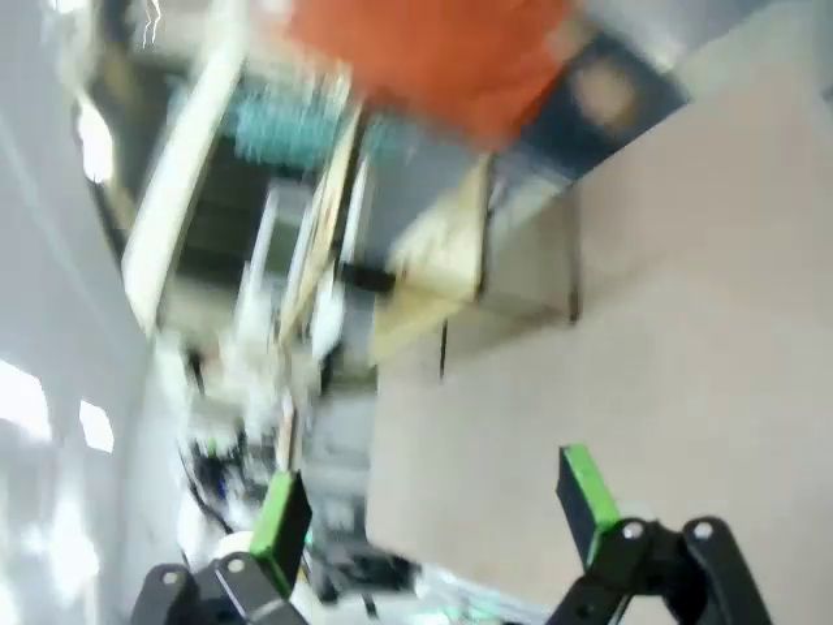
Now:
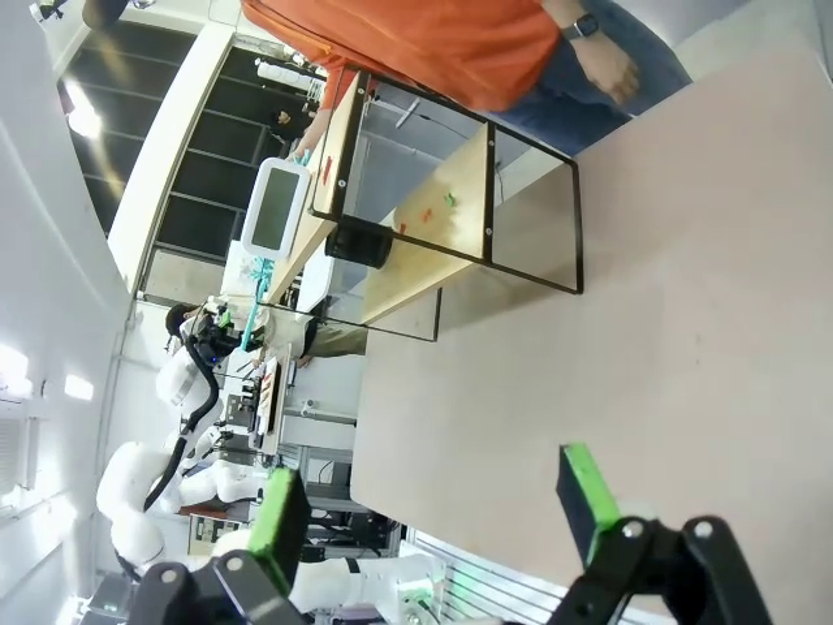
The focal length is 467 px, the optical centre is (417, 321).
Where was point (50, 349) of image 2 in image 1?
[67, 390]
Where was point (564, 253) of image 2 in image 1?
[559, 283]
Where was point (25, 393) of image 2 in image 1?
[45, 438]
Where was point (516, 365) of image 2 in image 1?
[517, 396]
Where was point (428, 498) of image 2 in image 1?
[438, 529]
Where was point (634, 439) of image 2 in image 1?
[629, 462]
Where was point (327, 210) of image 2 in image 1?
[324, 254]
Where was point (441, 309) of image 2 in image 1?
[447, 345]
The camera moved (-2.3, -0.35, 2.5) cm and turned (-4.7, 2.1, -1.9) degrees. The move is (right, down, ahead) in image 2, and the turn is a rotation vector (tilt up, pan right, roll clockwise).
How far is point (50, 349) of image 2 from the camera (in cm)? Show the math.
Match in image 1: (67, 390)
Lens distortion: too large to triangulate
Depth by eye ~ 277.2 cm
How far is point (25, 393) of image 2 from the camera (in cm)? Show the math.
Match in image 1: (45, 438)
Lens distortion: too large to triangulate
Depth by eye ~ 237.6 cm
